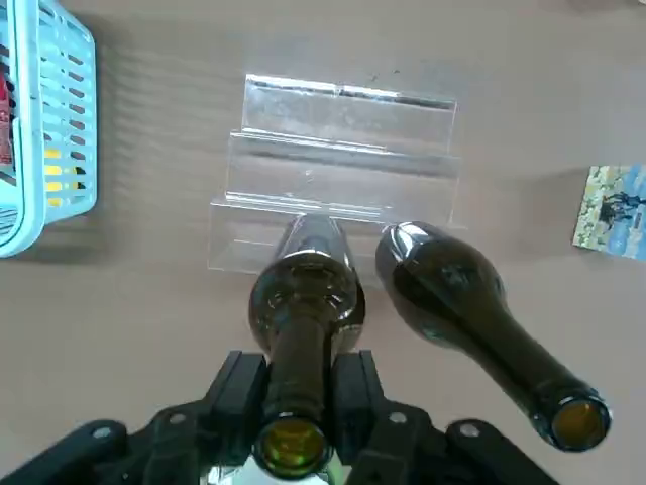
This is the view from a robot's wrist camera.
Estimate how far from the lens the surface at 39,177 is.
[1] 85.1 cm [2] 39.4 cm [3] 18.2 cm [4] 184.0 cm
2

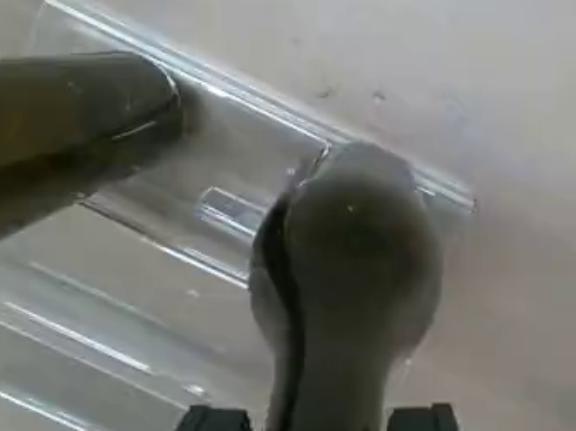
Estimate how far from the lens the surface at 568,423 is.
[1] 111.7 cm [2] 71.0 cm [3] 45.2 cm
3

